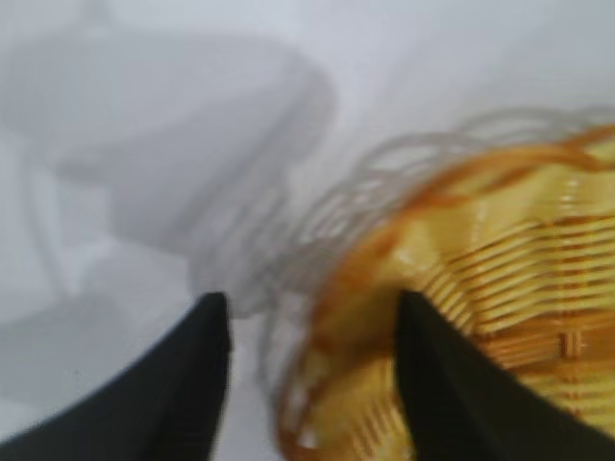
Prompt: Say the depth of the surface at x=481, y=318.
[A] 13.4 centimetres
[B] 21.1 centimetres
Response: [A]

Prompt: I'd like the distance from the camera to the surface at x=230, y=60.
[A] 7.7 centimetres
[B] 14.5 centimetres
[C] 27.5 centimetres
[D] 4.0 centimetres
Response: [B]

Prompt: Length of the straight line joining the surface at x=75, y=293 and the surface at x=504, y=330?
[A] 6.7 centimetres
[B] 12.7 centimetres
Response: [B]

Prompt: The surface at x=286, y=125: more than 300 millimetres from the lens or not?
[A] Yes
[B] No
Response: [B]

